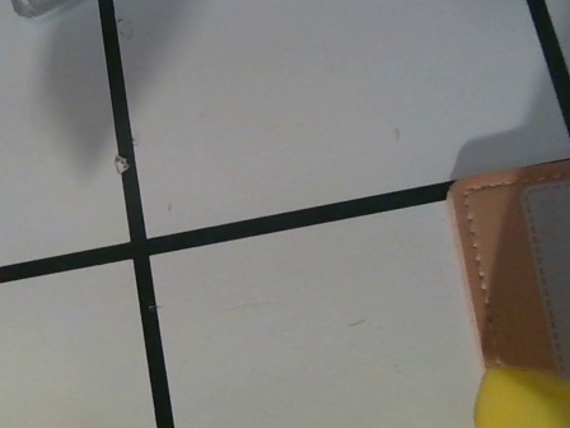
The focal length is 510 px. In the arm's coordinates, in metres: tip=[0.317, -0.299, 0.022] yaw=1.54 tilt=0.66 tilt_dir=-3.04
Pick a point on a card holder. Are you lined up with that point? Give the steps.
Card holder: at (542, 271)
Going straight down, the gripper lands at: (233, 380)
Offset right in the image ≈ 0.064 m
Offset up in the image ≈ 0.023 m
Image right, in the arm's axes = (cos(yaw), sin(yaw)) = (cos(1.54), sin(1.54)) = (0.031, 1.000)
Image up, in the arm's axes = (-sin(yaw), cos(yaw)) = (-1.000, 0.031)
Move = offset right · image right + offset up · image up = 0.064 · (0.031, 1.000) + 0.023 · (-1.000, 0.031) = (-0.021, 0.065) m
Goal = tip + move = (0.317, -0.299) + (-0.021, 0.065) = (0.296, -0.234) m
Length of the move = √((-0.021)² + 0.065²) = 0.068 m
Lined up (within 0.02 m)? 0.068 ≥ 0.02, so no
